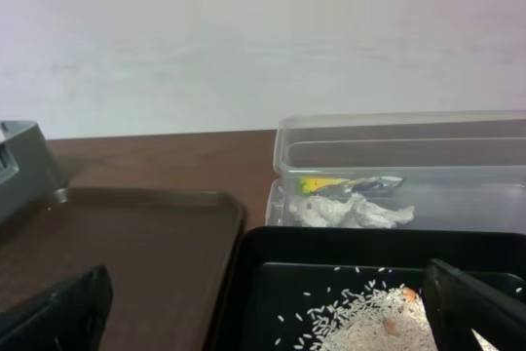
Prompt: Test item: indicate whether the black tray at (287,258) is located left or right of the gripper. Reply in plain English.
Response: Right for the black tray at (287,258).

